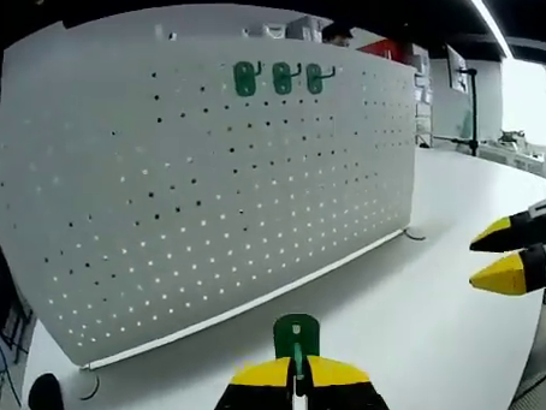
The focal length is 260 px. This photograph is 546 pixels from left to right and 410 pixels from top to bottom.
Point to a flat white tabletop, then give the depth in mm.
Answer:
(413, 315), 296 mm

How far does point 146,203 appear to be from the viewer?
0.852 ft

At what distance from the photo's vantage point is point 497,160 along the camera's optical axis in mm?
2116

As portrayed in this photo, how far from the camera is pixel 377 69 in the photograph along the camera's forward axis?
370mm

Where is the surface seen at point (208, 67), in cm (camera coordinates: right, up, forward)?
(-7.4, 15.6, 25.2)

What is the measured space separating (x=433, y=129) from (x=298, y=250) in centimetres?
477.8

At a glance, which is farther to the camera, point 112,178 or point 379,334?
point 379,334

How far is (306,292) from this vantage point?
0.384m

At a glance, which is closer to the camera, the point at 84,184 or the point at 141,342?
the point at 84,184

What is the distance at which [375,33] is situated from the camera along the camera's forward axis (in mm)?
3334

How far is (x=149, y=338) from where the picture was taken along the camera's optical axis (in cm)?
29.2

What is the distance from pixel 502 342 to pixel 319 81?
17.62 inches

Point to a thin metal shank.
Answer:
(298, 355)

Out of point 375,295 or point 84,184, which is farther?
point 375,295

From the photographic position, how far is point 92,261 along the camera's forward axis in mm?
237

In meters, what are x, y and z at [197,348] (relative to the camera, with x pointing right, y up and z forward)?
(-0.107, -0.190, 0.297)

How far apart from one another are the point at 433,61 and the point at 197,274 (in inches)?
215.46

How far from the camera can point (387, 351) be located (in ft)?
0.822

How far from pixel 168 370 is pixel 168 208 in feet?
0.683
